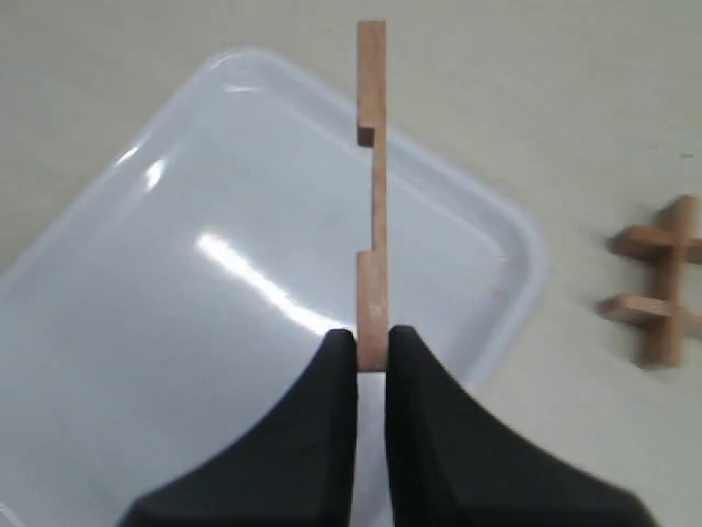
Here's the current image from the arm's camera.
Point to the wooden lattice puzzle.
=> column 658, row 281
